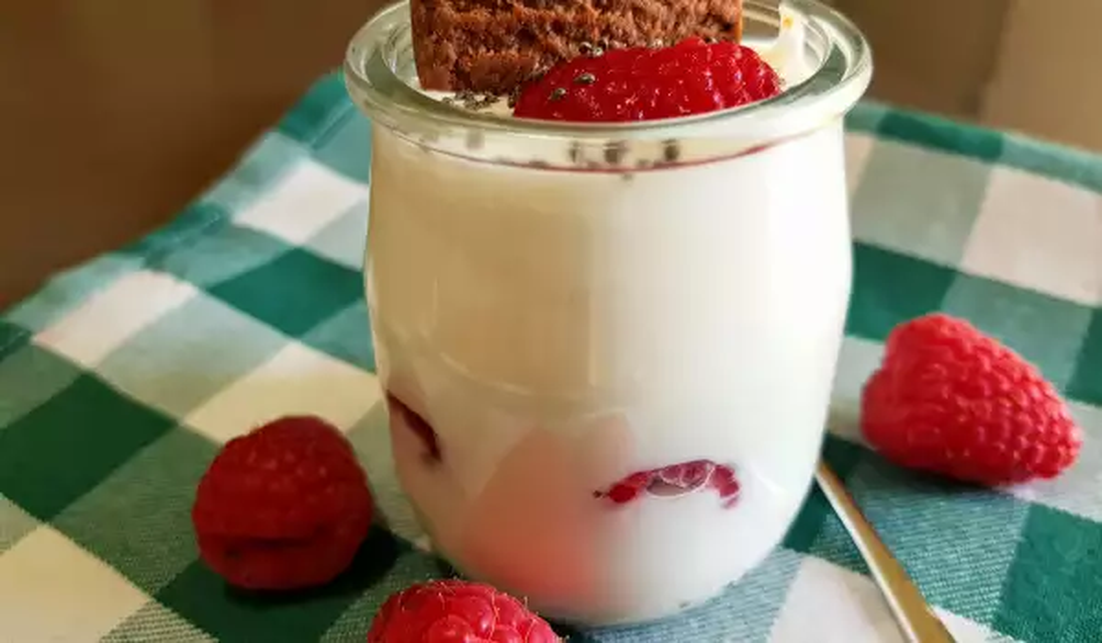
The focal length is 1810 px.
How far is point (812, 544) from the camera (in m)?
0.303
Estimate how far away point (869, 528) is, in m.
0.304
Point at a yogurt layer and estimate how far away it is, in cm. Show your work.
Location: (605, 359)
Edges: (395, 436), (847, 276)
Size in the image = √((847 − 395)² + (436 − 276)²) = 479 px
Actual size ≈ 6.7 cm
Distance = focal length × actual size / size in the image = 1810 × 6.7 / 479 = 25.3 cm
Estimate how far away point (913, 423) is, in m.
0.312
